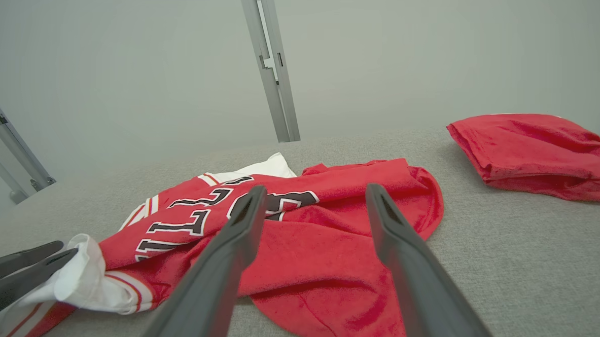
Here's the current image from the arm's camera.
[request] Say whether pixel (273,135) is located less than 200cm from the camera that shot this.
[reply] Yes
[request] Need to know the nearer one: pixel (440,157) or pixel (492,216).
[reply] Pixel (492,216)
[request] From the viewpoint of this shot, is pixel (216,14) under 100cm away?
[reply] Yes
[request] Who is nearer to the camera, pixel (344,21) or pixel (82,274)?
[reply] Pixel (82,274)
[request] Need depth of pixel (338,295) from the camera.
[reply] 17.5cm
